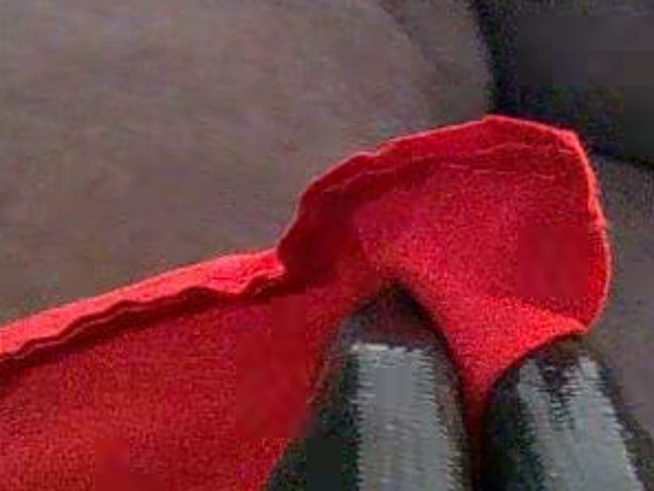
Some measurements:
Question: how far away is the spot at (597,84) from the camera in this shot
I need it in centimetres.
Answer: 58.9 centimetres or so.

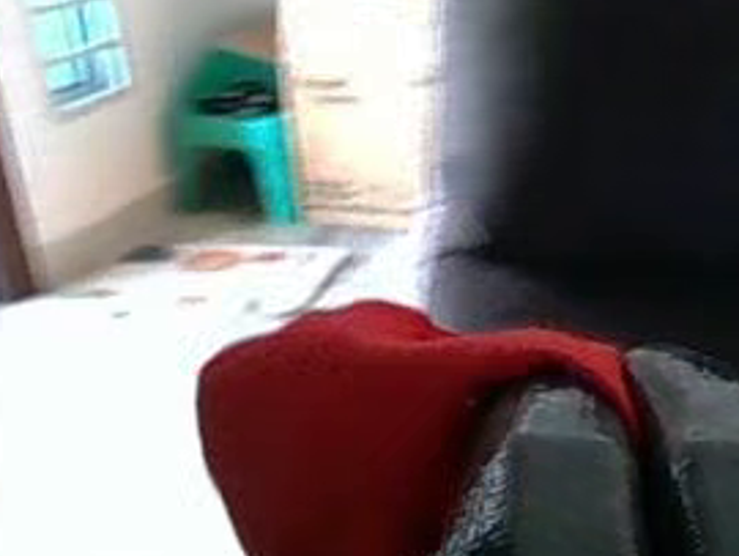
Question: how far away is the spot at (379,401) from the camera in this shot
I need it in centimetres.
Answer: 10.1 centimetres or so.

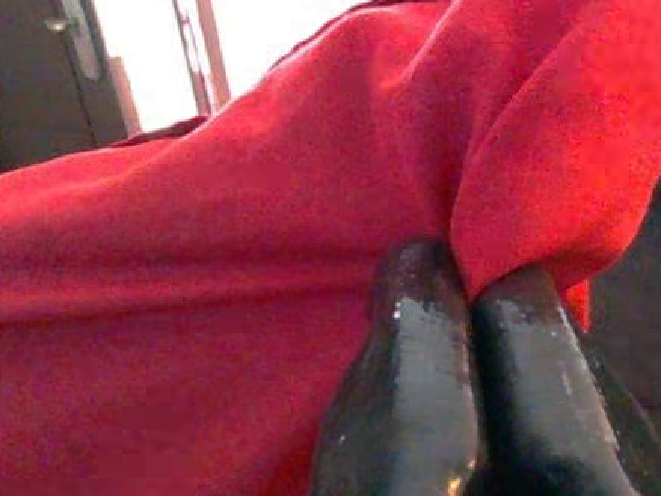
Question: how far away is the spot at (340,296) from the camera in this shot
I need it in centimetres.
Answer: 10.5 centimetres or so.

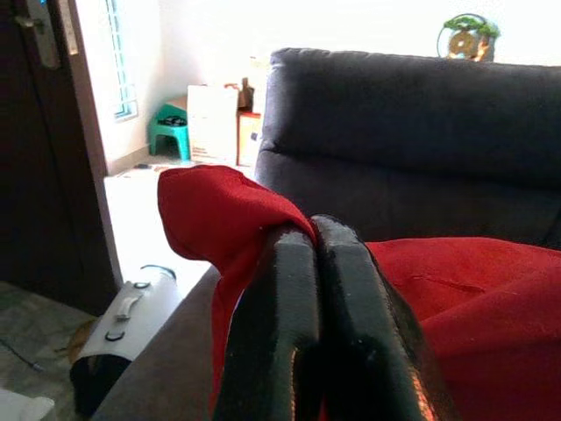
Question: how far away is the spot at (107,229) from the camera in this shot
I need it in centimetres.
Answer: 102.4 centimetres or so.

